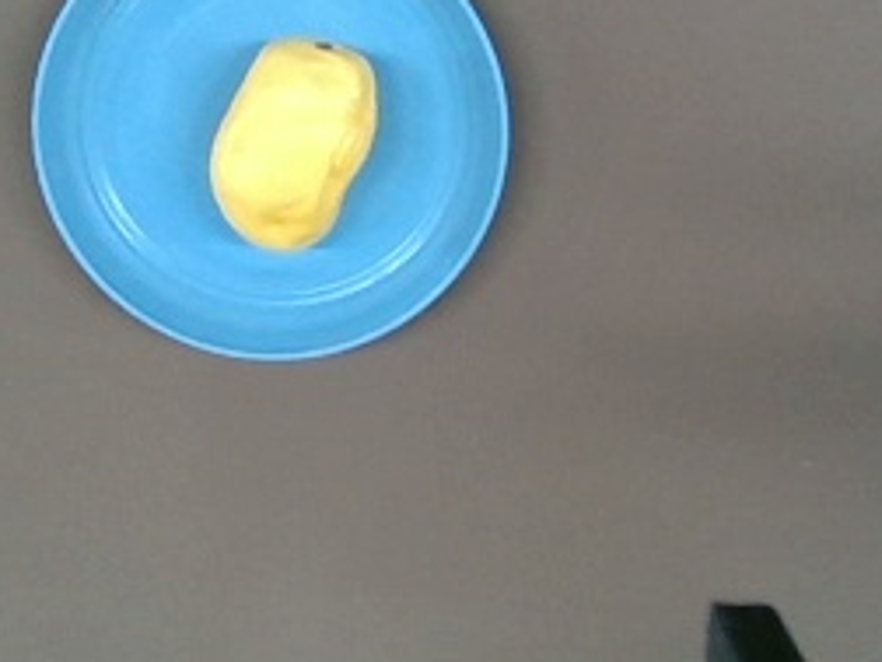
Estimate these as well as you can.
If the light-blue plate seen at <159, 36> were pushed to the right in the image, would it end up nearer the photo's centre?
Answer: yes
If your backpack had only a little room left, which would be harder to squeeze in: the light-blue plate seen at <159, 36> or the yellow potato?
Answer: the light-blue plate
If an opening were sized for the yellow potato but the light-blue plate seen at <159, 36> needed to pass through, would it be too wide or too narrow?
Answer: too narrow
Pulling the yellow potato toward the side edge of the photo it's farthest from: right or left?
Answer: right
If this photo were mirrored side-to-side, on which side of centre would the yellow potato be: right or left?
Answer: right
